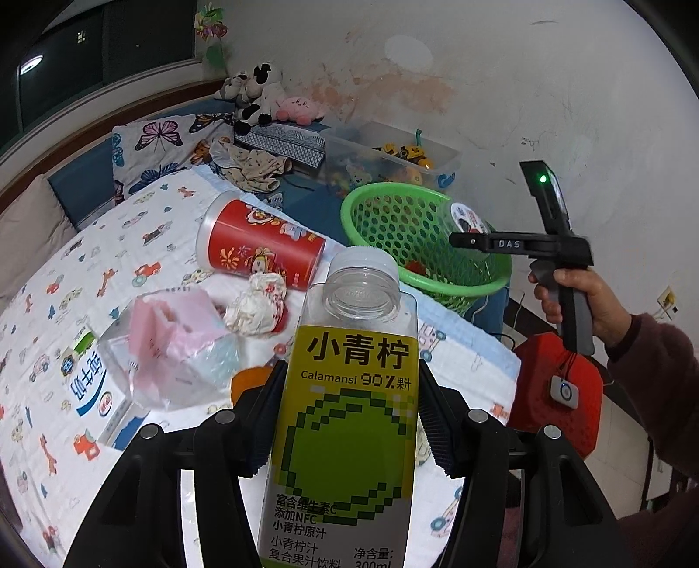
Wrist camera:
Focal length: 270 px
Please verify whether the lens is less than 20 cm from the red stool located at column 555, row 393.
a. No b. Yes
a
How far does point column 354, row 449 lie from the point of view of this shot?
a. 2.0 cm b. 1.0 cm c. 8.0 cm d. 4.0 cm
c
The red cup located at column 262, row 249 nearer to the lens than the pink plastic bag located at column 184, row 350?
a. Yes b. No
b
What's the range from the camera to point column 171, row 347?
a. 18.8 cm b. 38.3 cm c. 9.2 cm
a
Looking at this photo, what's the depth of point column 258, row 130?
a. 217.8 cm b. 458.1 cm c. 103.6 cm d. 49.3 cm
c
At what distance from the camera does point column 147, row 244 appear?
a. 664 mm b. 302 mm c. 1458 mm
b
